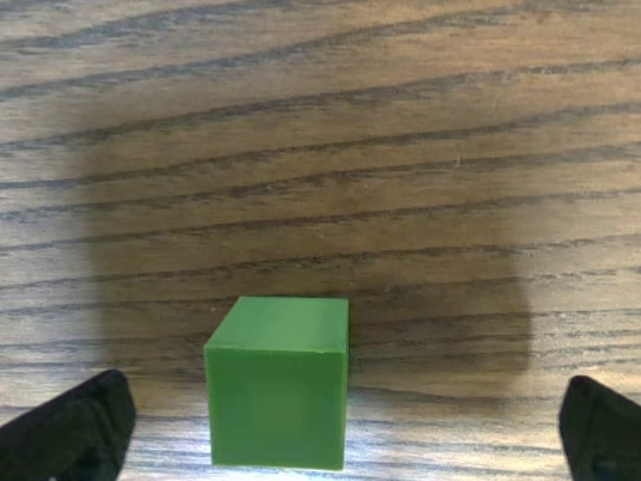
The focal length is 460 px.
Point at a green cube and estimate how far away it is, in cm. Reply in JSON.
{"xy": [279, 343], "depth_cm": 8.8}
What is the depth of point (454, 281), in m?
0.112
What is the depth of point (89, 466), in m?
0.087
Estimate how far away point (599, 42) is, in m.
0.098
